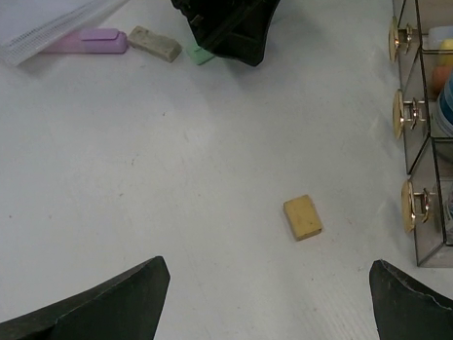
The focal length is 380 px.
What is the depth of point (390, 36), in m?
0.34
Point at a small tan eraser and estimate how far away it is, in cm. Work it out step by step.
Location: (306, 225)
Edges: (295, 199), (310, 236)
Size in pixels = √((310 - 295)² + (236 - 199)²) = 40 px
True size ≈ 3.3 cm
Depth = focal length · true size / size in pixels = 380 · 3.3 / 40 = 31.4 cm
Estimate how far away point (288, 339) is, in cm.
28.9
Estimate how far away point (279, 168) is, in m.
0.34
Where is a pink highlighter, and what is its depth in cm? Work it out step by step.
Location: (94, 40)
Edges: (58, 40), (127, 40)
Size in pixels = 127 - 58 = 69 px
True size ≈ 7.2 cm
Depth = focal length · true size / size in pixels = 380 · 7.2 / 69 = 39.7 cm
